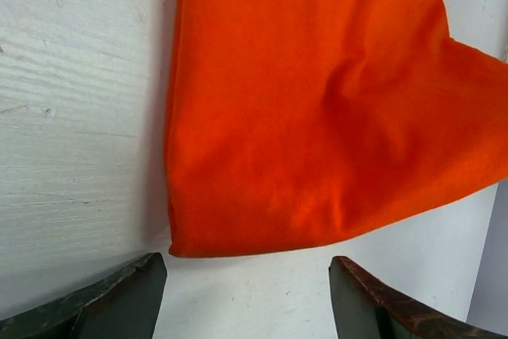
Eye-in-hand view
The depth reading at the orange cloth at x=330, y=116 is nineteen centimetres.
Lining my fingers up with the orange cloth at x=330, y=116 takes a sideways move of four centimetres right.
